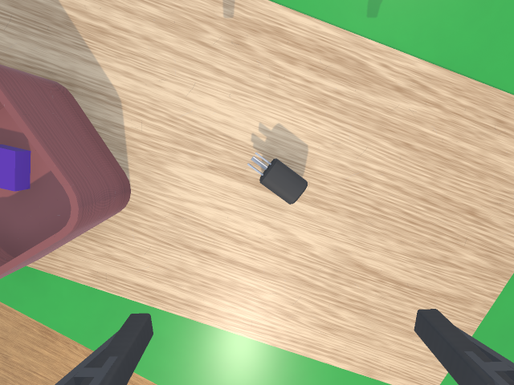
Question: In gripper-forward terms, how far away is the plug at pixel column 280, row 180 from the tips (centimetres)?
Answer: roughly 12.4 centimetres

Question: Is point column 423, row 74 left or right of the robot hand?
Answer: right

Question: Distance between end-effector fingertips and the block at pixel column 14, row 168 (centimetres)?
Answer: roughly 30.0 centimetres

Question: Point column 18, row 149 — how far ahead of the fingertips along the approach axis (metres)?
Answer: roughly 0.160 metres

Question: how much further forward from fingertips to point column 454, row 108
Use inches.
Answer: roughly 6.1 inches

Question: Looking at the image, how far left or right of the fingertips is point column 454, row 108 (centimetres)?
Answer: right: 18.3 centimetres

